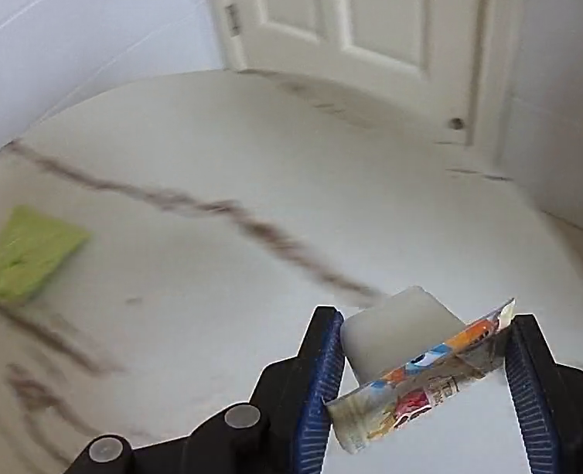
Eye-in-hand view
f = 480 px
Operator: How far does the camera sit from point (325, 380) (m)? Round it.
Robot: 0.10
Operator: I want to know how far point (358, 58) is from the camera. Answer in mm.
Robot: 1154
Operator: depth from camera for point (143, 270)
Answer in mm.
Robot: 290
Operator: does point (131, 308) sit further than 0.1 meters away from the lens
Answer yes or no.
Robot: yes
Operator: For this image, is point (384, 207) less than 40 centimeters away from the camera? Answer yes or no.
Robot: yes
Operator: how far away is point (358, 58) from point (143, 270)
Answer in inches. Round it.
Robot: 40
